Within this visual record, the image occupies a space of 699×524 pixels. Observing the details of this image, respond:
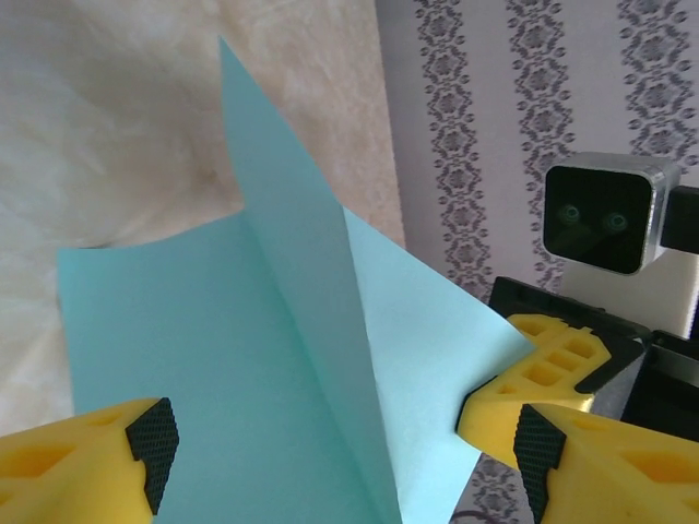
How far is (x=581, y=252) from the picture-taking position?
180 millimetres

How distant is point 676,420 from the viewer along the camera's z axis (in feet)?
0.53

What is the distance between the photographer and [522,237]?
642 millimetres

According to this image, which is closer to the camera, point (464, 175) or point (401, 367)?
point (401, 367)

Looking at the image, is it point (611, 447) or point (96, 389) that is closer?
point (611, 447)

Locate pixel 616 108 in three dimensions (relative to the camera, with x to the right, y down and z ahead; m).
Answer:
(0.369, -0.211, 0.572)

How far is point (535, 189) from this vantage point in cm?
62.8

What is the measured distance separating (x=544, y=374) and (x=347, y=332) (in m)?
0.07

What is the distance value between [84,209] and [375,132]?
0.43 meters

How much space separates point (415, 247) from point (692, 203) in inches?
22.25

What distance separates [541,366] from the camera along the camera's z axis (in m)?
0.15

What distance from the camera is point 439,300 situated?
132mm

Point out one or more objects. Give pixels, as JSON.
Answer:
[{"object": "paper", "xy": [273, 360]}]

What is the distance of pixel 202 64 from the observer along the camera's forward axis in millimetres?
303

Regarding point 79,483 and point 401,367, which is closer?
point 79,483

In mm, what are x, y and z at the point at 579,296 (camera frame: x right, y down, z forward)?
(112, 14, 201)

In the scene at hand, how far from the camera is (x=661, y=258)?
17.2 cm
